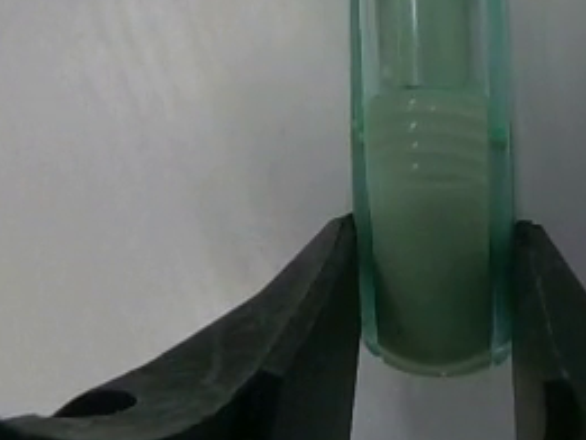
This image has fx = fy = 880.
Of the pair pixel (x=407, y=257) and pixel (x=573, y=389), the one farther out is pixel (x=407, y=257).
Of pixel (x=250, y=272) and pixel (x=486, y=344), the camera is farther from pixel (x=250, y=272).
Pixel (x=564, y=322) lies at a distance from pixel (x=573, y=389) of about 0.02 meters.
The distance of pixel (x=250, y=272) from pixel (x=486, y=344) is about 0.05 meters.
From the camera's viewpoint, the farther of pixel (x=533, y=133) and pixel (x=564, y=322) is pixel (x=533, y=133).
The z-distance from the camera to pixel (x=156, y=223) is 0.16 meters.
